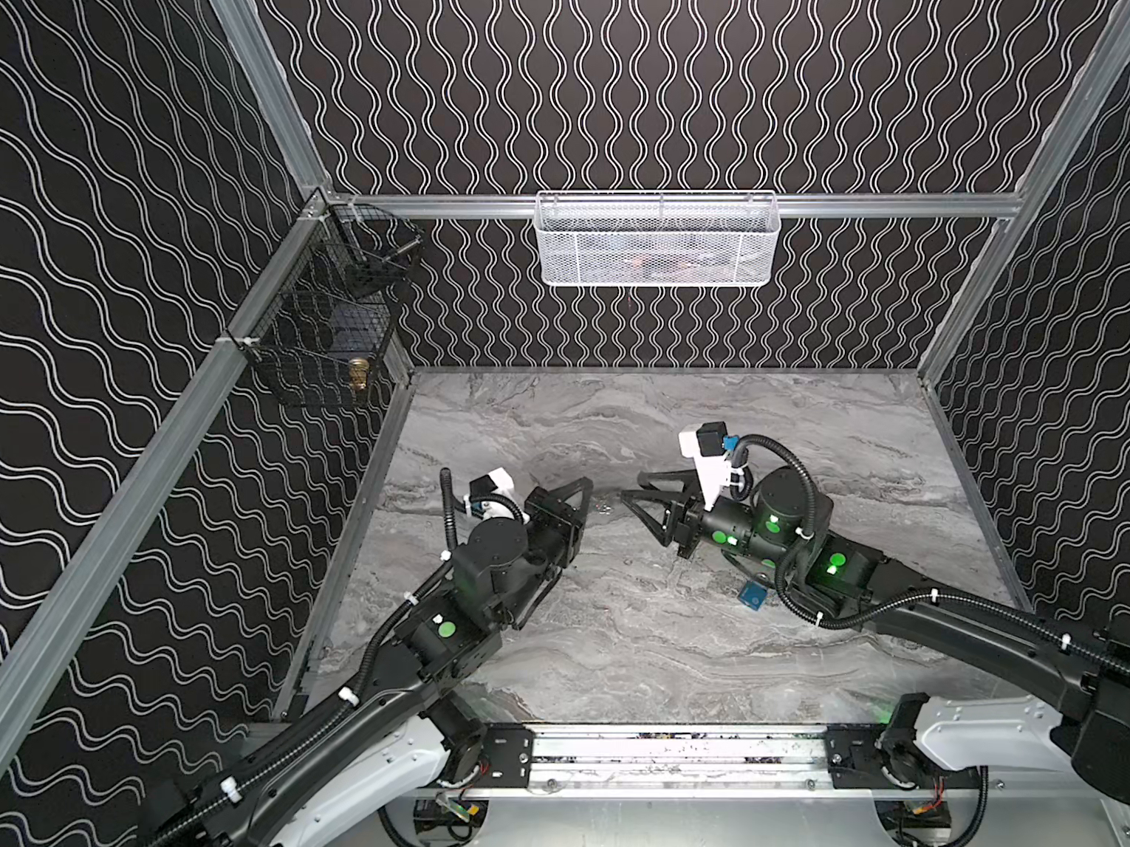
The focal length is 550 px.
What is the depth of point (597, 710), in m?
0.803
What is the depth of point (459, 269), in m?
1.067
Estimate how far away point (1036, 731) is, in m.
0.505
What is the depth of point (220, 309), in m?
0.721
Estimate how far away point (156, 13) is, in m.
0.629
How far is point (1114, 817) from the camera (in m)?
0.723
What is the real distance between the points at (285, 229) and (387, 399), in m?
0.426
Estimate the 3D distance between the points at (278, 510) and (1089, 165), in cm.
133.1
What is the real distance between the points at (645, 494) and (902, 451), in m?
0.696
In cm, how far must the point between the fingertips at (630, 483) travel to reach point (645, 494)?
4.6
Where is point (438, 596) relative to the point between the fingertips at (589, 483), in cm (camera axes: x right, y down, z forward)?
-14.3, 10.2, -15.0
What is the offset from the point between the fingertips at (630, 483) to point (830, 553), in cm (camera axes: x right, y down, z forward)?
21.1, 6.5, -8.8
